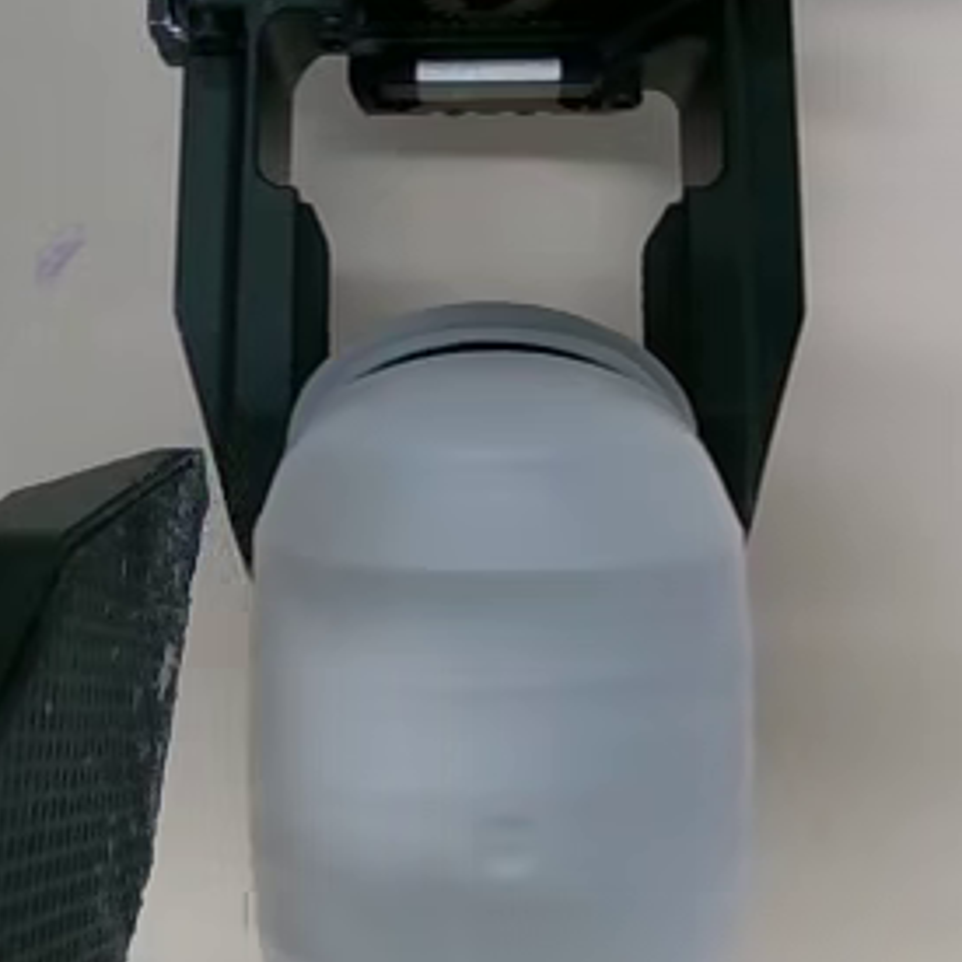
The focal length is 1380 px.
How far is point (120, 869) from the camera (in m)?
0.083
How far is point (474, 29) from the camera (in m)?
0.176
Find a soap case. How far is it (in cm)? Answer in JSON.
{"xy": [501, 774], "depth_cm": 11.0}
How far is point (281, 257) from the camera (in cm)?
16.0
